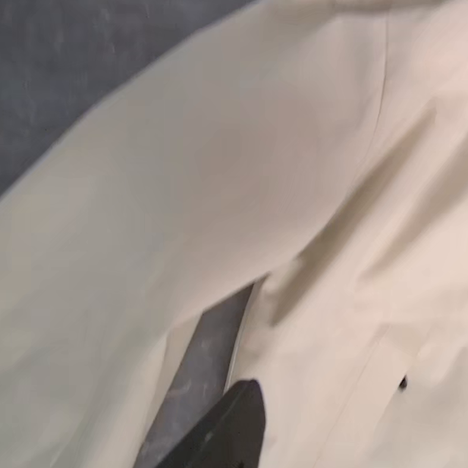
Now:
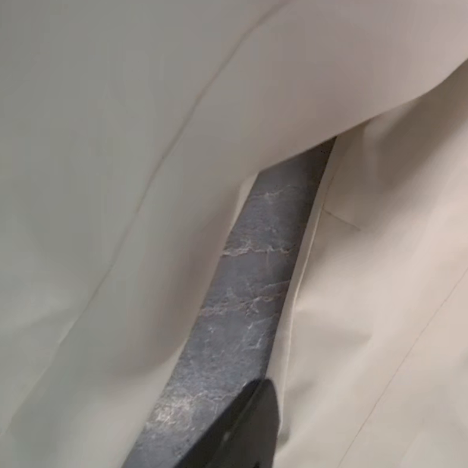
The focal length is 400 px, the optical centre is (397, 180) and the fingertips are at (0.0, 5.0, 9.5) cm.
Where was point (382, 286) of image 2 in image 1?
[289, 398]
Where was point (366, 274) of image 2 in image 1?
[275, 390]
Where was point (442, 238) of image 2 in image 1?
[333, 354]
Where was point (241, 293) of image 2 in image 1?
[183, 424]
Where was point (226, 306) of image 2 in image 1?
[172, 437]
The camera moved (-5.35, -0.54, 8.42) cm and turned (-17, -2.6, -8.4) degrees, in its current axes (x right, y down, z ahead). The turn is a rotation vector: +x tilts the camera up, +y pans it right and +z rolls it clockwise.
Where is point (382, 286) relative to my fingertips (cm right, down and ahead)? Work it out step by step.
Same point in image 1: (289, 398)
Lens distortion: small
Without the rotation = (289, 398) rotated by (17, 2.6, 8.4) degrees = (299, 247)
Parallax in x = 299 - 382 = -83 px
Pixels from centre = 299 - 397 = -98 px
Depth = (focal length · move right - pixels from centre · move ahead) / parallax = (400 · (-5.35) - (-98) · 8.42) / (-83) = (-2140 - (-825.16)) / (-83) = -1314.84 / (-83) = 15.8 cm
Right of the camera ≈ -0.6 cm
Down from the camera ≈ 4.0 cm
Offset = (right, down, depth) - fingertips = (-0.6, 4.0, 15.8) - (0.0, 5.0, 9.5) = (-0.6, -1.0, 6.3) cm
Between the fingers? no
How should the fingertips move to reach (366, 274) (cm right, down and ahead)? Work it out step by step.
Same point in image 1: (275, 390)
Lens distortion: small
Without the rotation = (275, 390) rotated by (17, 2.6, 8.4) degrees = (287, 238)
Parallax in x = 287 - 366 = -79 px
Pixels from centre = 287 - 397 = -110 px
Depth = (focal length · move right - pixels from centre · move ahead) / parallax = (400 · (-5.35) - (-110) · 8.42) / (-79) = (-2140 - (-926.2)) / (-79) = -1213.8 / (-79) = 15.4 cm
Right of the camera ≈ -1.2 cm
Down from the camera ≈ 3.4 cm
Offset = (right, down, depth) - fingertips = (-1.2, 3.4, 15.4) - (0.0, 5.0, 9.5) = (-1.2, -1.6, 5.9) cm
Between the fingers? no
